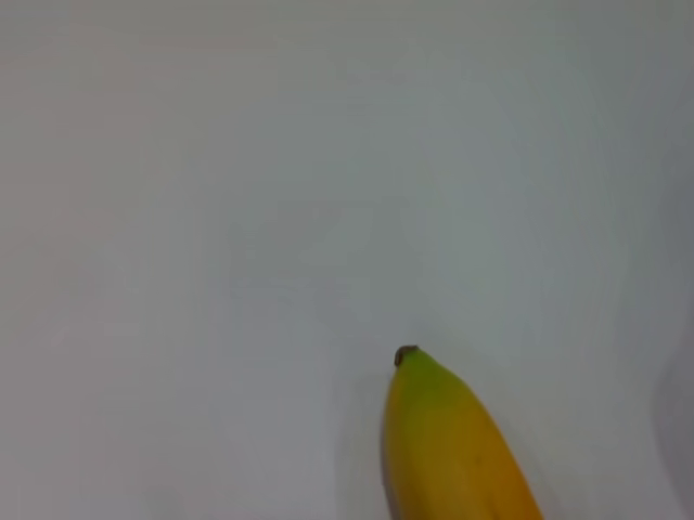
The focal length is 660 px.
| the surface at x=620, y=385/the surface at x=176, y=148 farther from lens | The surface at x=176, y=148. |
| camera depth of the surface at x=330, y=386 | 0.219 m. |
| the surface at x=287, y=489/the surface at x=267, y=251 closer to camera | The surface at x=287, y=489. |
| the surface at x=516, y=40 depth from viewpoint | 0.304 m. |
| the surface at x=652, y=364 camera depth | 0.223 m. |
